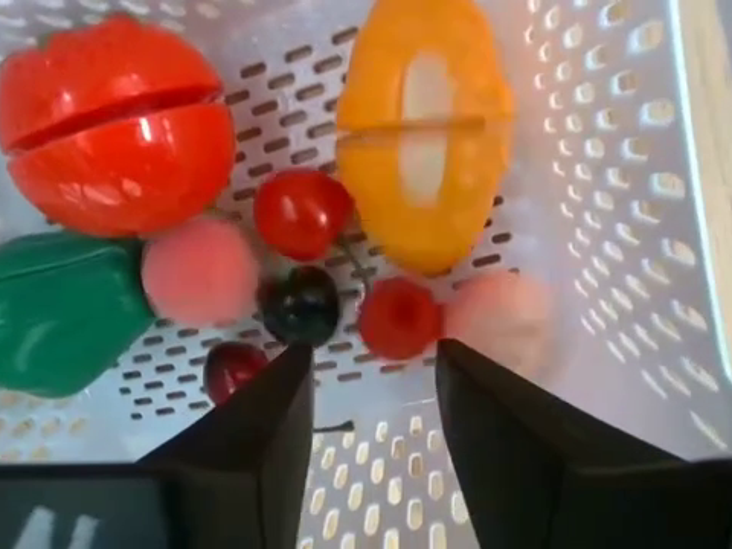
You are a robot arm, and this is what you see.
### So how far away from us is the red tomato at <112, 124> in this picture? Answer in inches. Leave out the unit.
4.1

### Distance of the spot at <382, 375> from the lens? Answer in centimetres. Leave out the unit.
16.1

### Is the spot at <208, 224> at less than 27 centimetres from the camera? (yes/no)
Yes

